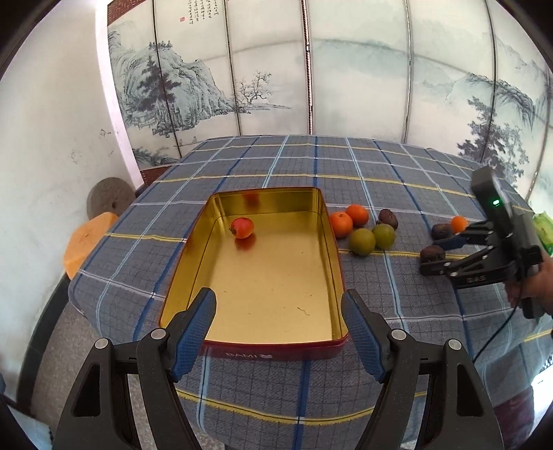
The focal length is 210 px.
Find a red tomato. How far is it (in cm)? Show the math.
Pixel: (241, 227)
Edge pixels: (233, 235), (251, 220)
Span in the image = √((251 - 233)² + (235 - 220)²) = 23 px
Physical span ≈ 3.3 cm
Distance = focal length · physical span / span in the image = 210 · 3.3 / 23 = 30.1 cm
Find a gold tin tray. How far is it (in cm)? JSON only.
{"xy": [277, 285], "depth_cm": 25.2}
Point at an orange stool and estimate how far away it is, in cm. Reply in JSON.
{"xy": [99, 228], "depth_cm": 65.7}
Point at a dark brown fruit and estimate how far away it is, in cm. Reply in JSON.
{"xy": [432, 252], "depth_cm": 23.3}
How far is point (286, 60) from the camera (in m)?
0.775
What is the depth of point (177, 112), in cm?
114.3
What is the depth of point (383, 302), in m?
0.219
